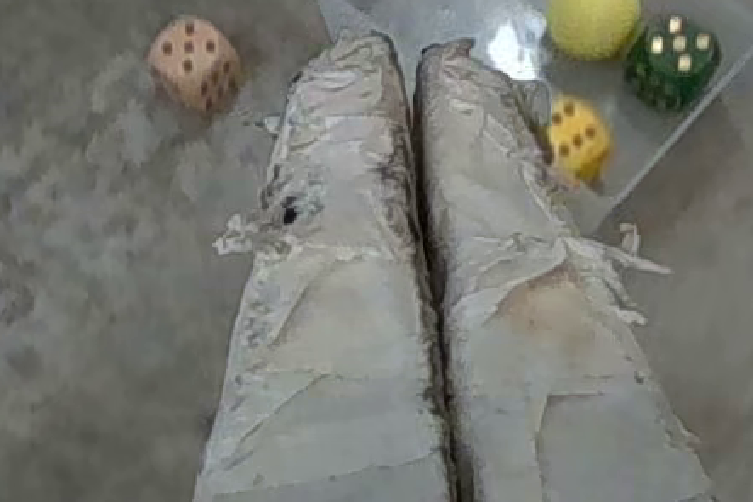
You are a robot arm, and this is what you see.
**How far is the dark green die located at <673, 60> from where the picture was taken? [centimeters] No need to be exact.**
The depth is 74 cm.

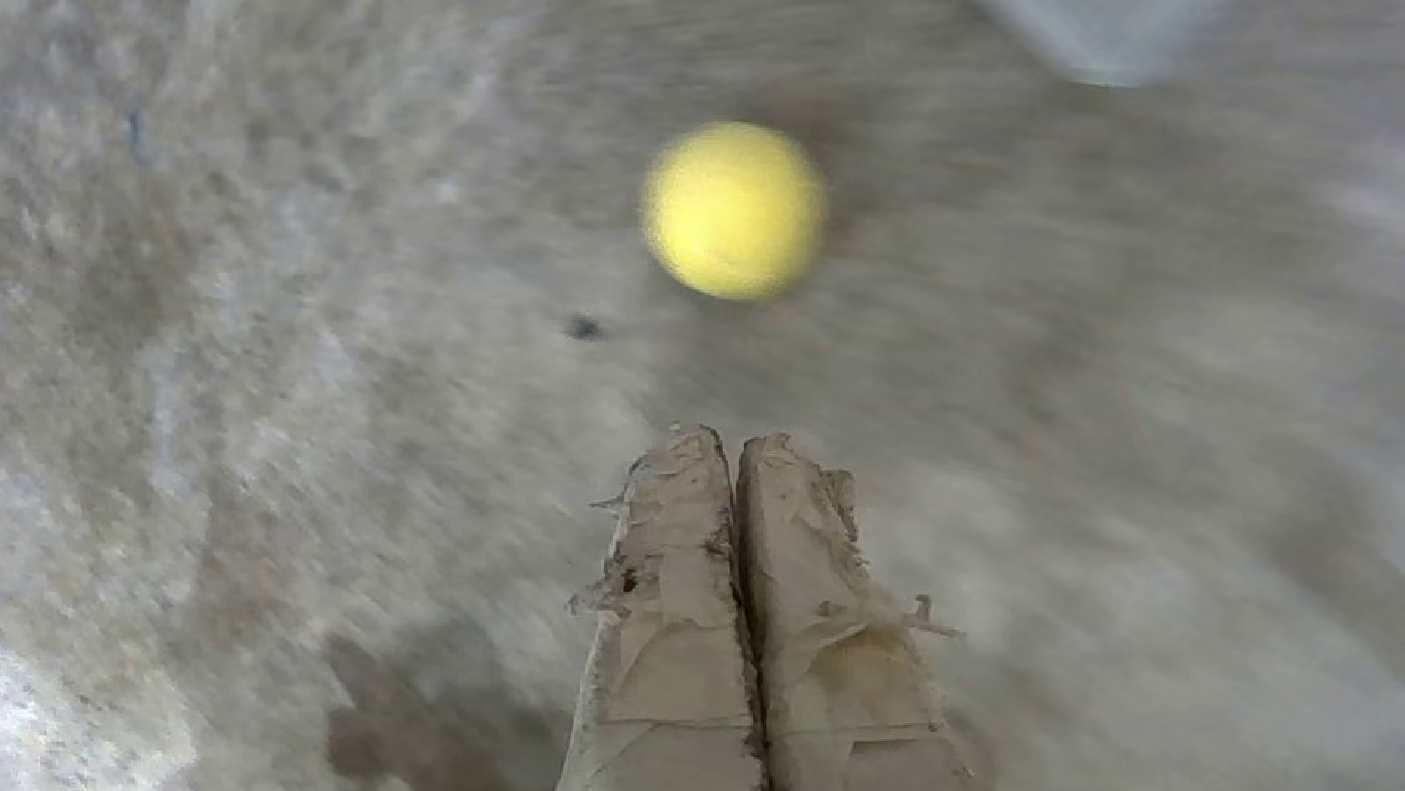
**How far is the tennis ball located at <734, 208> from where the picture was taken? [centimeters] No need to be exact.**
The depth is 35 cm.

